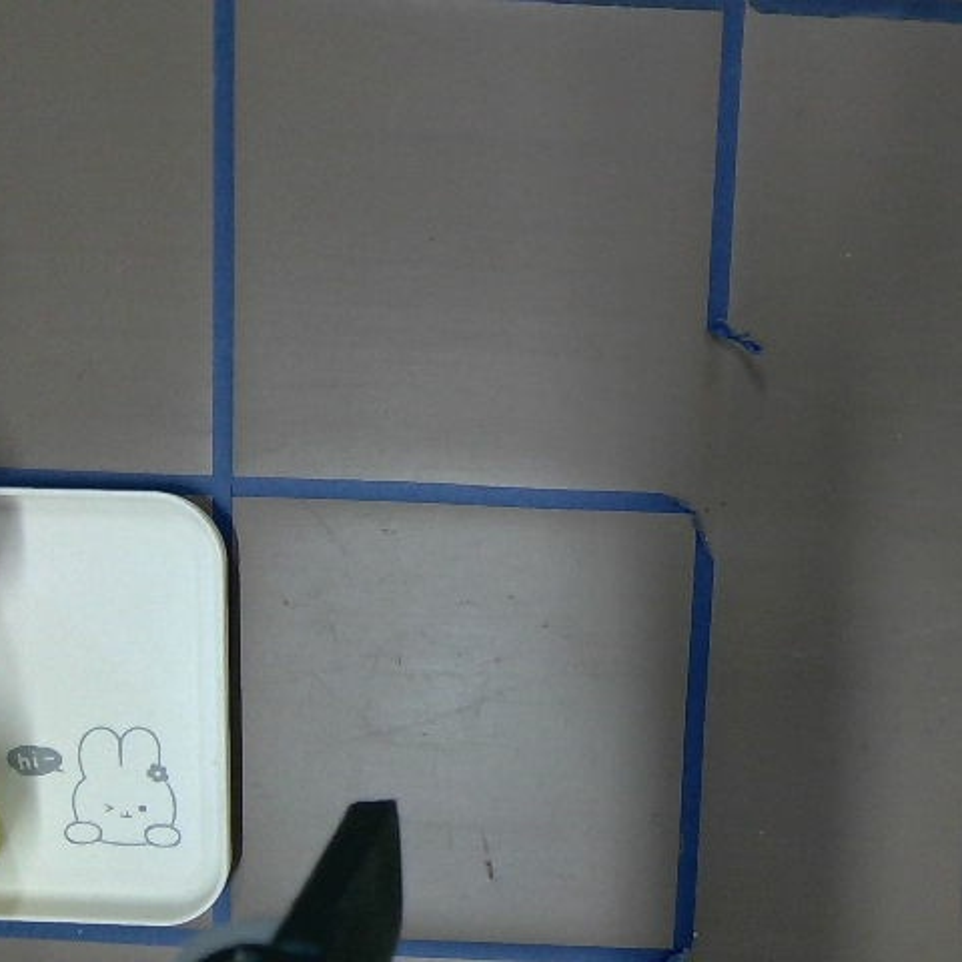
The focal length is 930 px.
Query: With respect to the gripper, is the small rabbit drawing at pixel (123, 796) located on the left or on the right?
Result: left
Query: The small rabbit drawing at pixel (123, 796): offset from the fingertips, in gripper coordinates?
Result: 27.0 cm to the left, 13.8 cm down, 30.0 cm forward
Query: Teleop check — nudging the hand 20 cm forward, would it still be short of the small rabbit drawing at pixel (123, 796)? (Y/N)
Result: Y
